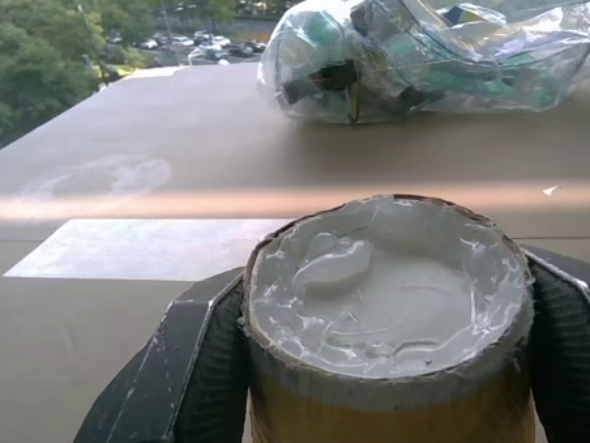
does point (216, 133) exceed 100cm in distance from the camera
No.

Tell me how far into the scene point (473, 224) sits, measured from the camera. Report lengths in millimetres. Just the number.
98

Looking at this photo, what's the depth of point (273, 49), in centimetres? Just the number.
40.5

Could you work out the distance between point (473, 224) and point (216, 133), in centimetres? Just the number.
37.6

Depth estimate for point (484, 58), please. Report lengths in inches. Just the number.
13.8

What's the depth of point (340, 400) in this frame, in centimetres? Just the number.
7.3

